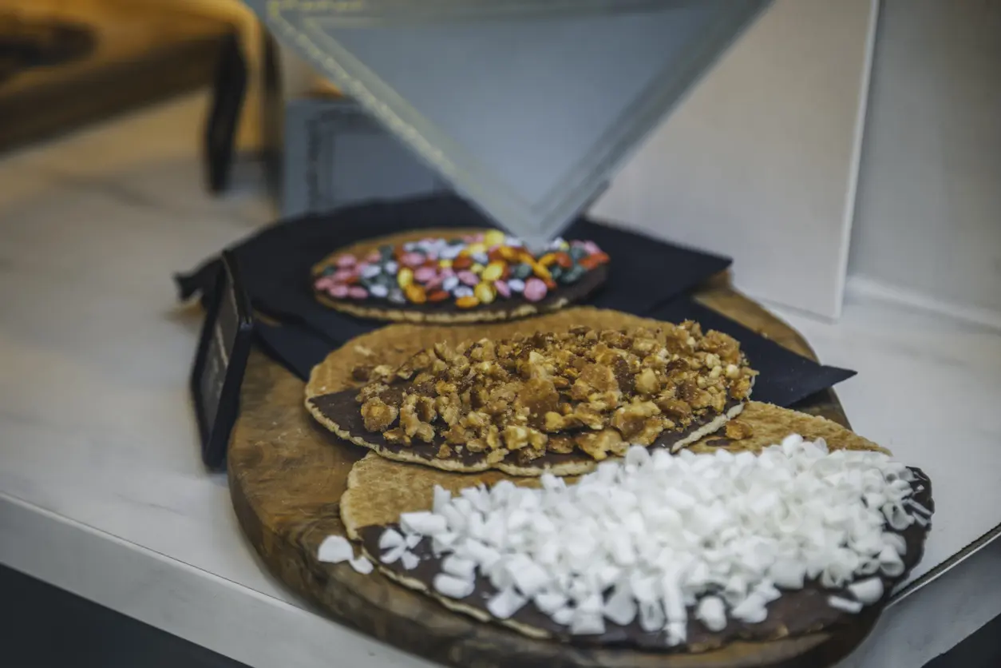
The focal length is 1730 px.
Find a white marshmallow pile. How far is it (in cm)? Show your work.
Pixel: (672, 536)
Edge pixels: (383, 560), (928, 516)
Size in the image = √((928 − 383)² + (560 − 516)²) = 547 px
Physical size ≈ 18.0 cm
Depth = focal length × physical size ÷ size in the image = 1730 × 18.0 ÷ 547 = 56.9 cm
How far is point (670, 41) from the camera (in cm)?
62.6
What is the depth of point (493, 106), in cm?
58.4
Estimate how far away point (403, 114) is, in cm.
54.9
